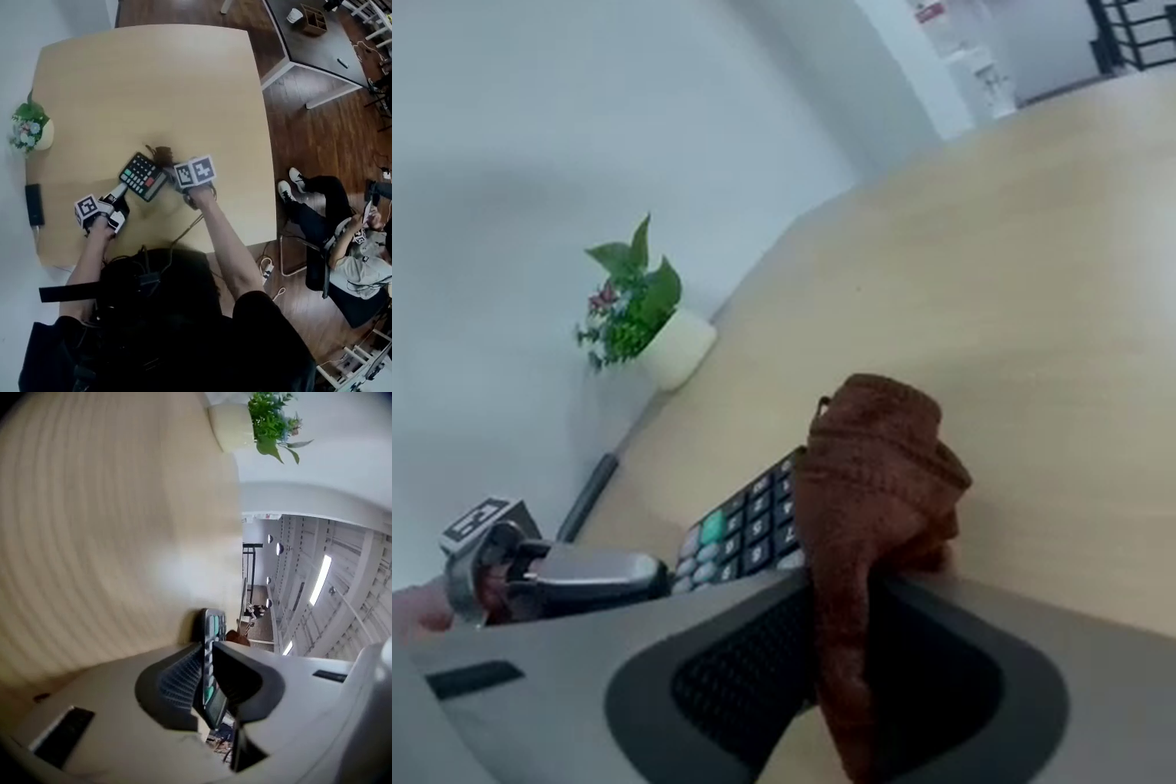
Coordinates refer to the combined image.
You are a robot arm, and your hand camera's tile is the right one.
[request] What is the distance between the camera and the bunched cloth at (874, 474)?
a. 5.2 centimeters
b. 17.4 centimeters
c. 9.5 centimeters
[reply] c. 9.5 centimeters
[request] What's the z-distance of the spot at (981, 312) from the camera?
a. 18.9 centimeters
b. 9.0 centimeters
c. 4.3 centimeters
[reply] a. 18.9 centimeters
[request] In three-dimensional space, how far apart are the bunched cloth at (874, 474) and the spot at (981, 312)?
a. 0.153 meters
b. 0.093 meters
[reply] a. 0.153 meters
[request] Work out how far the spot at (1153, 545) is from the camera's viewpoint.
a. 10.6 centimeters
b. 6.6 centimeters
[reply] b. 6.6 centimeters
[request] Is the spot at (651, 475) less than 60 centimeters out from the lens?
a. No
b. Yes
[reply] b. Yes
